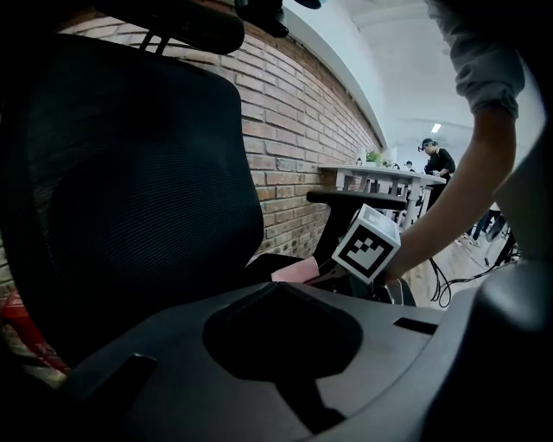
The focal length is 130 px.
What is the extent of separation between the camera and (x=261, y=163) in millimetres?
469

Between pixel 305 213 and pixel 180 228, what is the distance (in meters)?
0.65

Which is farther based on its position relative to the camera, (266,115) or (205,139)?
(266,115)

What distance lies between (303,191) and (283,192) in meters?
0.15

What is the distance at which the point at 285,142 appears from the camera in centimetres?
51.5

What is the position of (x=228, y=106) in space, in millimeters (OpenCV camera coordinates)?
(-129, -304, 271)

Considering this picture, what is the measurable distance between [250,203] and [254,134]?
0.929 ft

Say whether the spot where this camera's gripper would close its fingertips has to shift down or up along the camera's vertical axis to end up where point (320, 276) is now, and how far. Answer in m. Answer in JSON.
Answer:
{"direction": "down", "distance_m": 0.050}

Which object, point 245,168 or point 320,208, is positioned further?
point 320,208

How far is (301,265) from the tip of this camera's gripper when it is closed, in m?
0.18

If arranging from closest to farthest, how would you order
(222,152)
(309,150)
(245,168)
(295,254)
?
(222,152) < (245,168) < (309,150) < (295,254)

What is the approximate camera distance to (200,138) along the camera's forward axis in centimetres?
21.5

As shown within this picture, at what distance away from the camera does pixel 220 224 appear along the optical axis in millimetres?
255

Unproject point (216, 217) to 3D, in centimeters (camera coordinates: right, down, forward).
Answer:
(-12.0, -0.6, 24.6)

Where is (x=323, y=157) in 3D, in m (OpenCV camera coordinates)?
(0.289, -0.388, 0.735)

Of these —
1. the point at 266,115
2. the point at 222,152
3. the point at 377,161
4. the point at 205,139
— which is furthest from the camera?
the point at 377,161

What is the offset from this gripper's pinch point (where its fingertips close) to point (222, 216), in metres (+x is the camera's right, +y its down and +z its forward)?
(-0.120, -0.061, 0.148)

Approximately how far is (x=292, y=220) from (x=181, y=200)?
1.807ft

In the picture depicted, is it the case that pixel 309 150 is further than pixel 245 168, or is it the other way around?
pixel 309 150

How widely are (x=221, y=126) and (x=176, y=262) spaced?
30.4 cm

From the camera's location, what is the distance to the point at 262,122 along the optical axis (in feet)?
1.37

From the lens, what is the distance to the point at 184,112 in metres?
0.18

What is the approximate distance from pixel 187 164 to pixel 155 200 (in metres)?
0.09

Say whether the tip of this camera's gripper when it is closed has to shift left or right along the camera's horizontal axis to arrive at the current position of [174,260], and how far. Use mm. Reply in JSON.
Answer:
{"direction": "left", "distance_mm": 167}

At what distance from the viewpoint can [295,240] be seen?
0.74 m

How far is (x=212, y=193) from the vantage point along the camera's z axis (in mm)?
237

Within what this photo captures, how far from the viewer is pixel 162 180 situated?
15.7 cm
